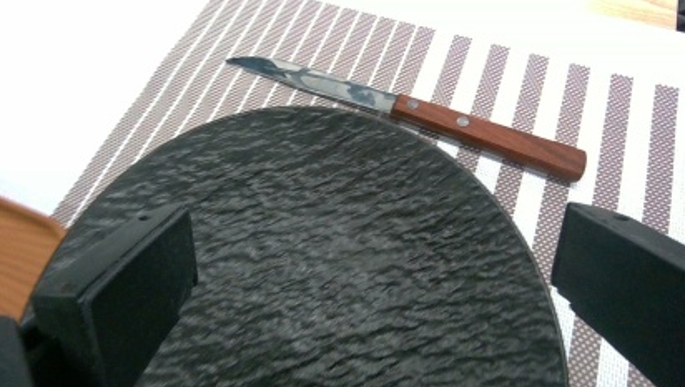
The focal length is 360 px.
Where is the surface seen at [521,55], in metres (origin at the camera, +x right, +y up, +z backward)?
(0.105, 0.082, -0.213)

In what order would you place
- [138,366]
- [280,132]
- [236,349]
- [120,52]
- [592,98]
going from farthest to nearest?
[120,52] → [592,98] → [280,132] → [236,349] → [138,366]

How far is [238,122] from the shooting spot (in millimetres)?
175

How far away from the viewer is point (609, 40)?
215 millimetres

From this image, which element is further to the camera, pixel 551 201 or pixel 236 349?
pixel 551 201

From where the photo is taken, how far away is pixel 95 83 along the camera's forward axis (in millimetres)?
217

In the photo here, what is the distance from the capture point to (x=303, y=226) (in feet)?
0.54

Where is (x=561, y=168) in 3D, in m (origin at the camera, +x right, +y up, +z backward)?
(0.105, 0.012, -0.173)

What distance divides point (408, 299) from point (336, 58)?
146mm

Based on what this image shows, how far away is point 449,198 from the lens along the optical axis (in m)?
0.16

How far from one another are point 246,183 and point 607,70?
0.21 metres

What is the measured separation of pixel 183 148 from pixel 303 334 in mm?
102

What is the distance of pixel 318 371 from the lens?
14.2 centimetres

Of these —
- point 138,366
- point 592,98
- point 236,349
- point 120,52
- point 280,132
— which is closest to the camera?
point 138,366

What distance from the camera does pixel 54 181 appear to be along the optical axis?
0.630 ft

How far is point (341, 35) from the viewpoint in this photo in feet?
0.74

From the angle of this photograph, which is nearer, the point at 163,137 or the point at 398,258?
the point at 398,258

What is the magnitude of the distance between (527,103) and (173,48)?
8.47 inches

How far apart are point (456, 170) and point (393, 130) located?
34 mm

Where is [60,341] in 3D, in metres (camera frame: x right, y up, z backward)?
(-0.043, -0.023, -0.055)

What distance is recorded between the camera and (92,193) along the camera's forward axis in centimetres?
18.9

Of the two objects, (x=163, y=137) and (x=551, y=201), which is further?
(x=163, y=137)

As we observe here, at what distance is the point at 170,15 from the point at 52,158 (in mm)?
117
